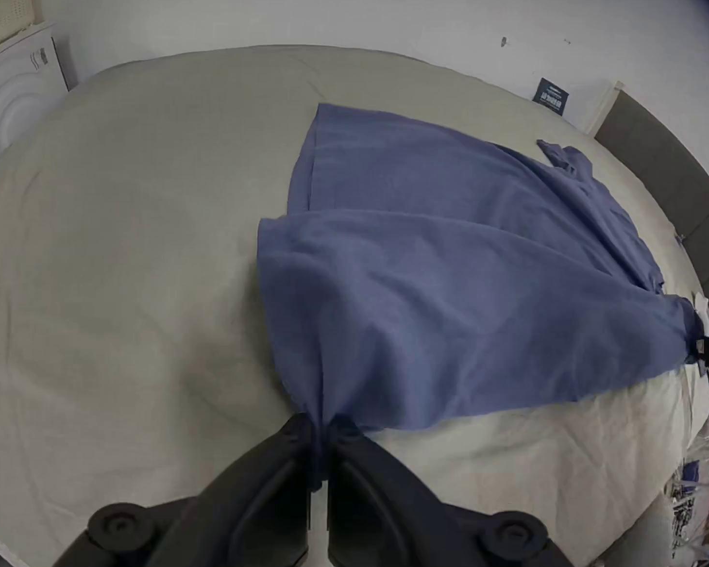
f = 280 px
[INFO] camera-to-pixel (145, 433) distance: 10.6 cm.
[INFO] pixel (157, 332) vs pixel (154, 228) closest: Pixel (157, 332).
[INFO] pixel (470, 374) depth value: 16.6 cm.
